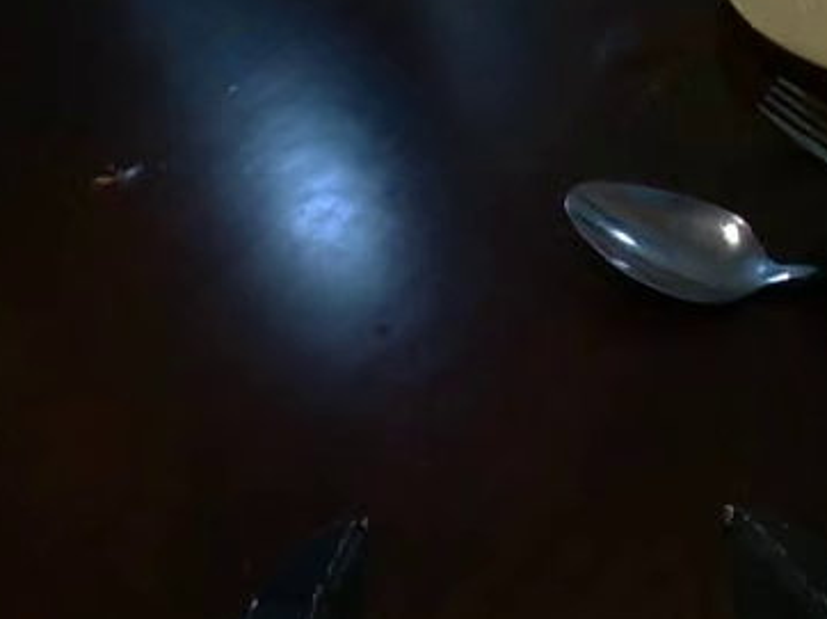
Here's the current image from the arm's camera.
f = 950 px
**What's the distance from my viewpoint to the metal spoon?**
26.5 cm

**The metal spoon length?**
6.6 cm

